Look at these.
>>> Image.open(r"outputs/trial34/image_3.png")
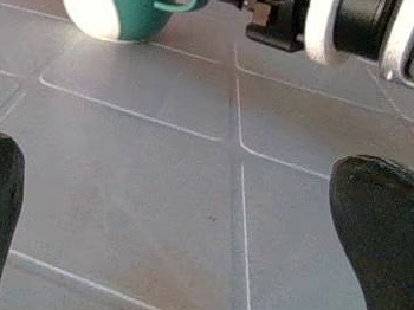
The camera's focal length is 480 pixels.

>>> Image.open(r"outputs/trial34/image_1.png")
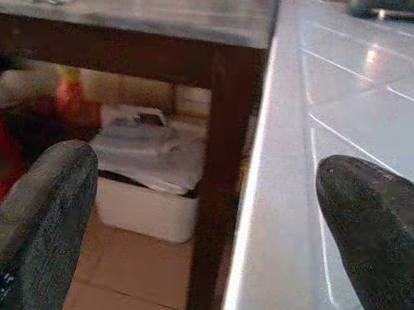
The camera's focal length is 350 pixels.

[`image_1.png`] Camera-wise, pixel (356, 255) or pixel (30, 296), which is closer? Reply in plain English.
Pixel (30, 296) is in front.
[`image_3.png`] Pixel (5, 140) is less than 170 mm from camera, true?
Yes.
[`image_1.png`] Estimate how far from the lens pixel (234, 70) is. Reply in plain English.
Around 447 mm.
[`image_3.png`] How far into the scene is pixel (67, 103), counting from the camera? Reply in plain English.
Pixel (67, 103) sits about 232 mm away.
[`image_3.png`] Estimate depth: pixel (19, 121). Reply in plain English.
Somewhere near 208 mm.
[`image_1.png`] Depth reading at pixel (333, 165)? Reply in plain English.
The depth is 98 mm.
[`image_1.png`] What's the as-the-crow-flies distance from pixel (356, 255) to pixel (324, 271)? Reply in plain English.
Straight line: 52 mm.
